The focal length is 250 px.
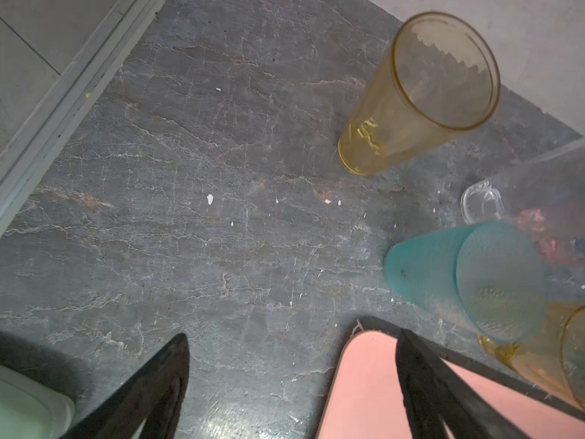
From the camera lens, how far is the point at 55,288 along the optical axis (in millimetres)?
228

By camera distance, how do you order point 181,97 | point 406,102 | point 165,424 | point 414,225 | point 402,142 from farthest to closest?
point 414,225, point 181,97, point 402,142, point 406,102, point 165,424

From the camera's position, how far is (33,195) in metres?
0.234

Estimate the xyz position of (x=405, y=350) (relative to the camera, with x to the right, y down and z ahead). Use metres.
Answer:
(0.039, 0.042, 0.085)

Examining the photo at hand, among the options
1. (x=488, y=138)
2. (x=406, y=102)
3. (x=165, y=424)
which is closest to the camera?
(x=165, y=424)

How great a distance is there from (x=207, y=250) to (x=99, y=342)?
11.9 centimetres

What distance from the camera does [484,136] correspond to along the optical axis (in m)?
0.332

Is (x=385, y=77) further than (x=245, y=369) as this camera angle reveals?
No

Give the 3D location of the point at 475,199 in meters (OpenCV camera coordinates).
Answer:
(0.231, -0.024, 0.306)

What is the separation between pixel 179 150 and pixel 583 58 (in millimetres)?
513

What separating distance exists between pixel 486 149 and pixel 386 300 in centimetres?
24.2

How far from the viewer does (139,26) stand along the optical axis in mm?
270

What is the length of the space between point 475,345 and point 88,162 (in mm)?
461

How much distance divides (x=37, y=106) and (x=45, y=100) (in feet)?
0.034

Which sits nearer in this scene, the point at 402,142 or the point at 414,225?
the point at 402,142

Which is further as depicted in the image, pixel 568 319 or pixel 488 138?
pixel 488 138

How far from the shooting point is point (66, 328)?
226 millimetres

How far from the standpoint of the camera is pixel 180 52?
274 millimetres

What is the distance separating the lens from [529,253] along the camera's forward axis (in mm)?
183

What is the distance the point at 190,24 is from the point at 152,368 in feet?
1.105

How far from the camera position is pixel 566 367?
202 mm

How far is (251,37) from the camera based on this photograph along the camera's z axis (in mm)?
290

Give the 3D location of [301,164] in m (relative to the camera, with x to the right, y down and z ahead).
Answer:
(0.011, -0.060, 0.281)
